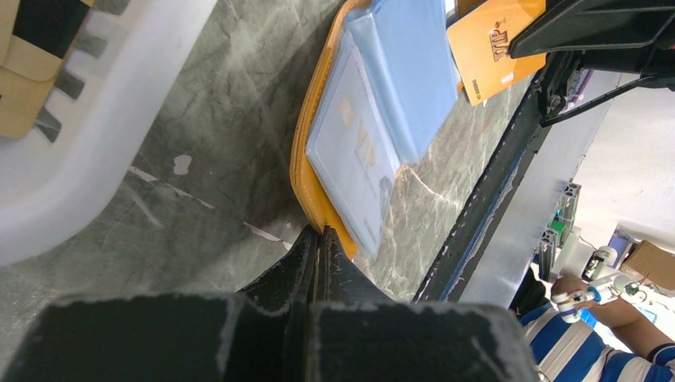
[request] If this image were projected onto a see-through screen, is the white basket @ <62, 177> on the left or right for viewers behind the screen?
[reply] Right
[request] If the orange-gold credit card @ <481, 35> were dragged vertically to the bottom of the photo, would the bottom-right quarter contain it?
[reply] Yes
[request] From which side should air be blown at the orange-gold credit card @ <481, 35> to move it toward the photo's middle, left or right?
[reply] Right
